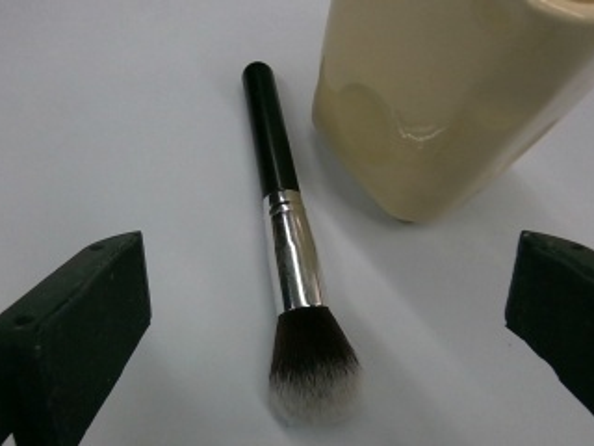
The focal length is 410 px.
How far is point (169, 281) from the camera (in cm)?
16.3
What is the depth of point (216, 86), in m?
0.210
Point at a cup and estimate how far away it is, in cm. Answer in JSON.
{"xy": [453, 78], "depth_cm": 11.1}
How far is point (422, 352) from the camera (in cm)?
16.0
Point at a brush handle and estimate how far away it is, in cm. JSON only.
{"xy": [270, 134], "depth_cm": 18.2}
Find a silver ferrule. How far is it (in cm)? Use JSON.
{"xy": [294, 270], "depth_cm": 15.2}
